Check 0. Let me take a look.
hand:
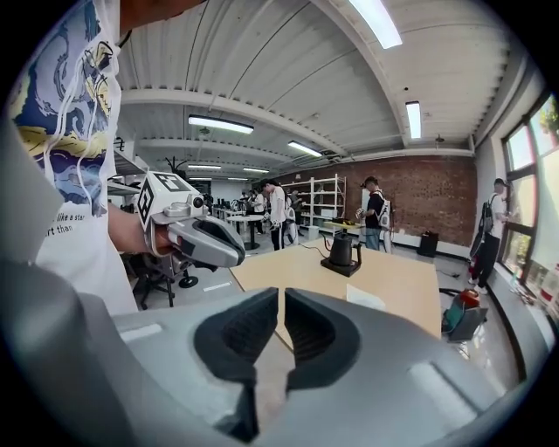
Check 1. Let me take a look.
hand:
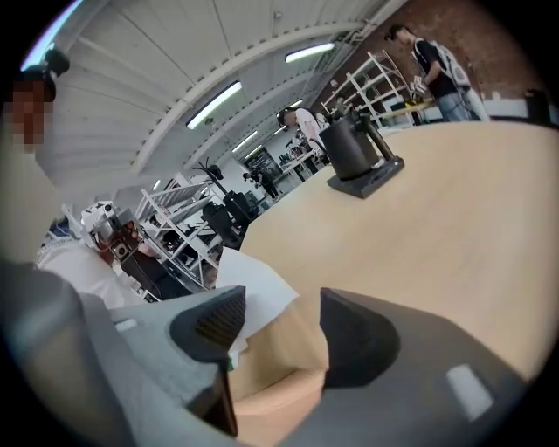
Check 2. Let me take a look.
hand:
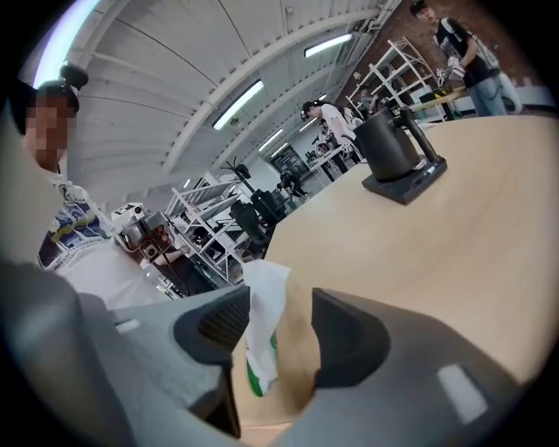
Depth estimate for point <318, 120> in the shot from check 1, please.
1.36 m
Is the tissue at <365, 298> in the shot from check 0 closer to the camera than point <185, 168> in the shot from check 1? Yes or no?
Yes
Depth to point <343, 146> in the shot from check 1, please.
0.29 m
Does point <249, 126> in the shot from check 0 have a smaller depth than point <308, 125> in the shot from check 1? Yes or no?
No
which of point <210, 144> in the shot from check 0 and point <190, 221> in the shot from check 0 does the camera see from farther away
Point <210, 144> in the shot from check 0
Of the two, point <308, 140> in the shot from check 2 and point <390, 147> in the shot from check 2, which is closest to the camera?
Point <390, 147> in the shot from check 2
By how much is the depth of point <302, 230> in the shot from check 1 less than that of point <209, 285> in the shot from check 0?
1.23 m
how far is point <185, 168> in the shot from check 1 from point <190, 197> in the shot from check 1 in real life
1.10 m
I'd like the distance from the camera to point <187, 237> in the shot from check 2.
1.98 m
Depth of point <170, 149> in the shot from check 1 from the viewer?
2.24 m
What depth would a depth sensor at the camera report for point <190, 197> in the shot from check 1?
3.09 m
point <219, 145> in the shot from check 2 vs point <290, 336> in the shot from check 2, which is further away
Point <219, 145> in the shot from check 2
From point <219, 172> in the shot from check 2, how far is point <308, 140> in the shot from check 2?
3.47 m
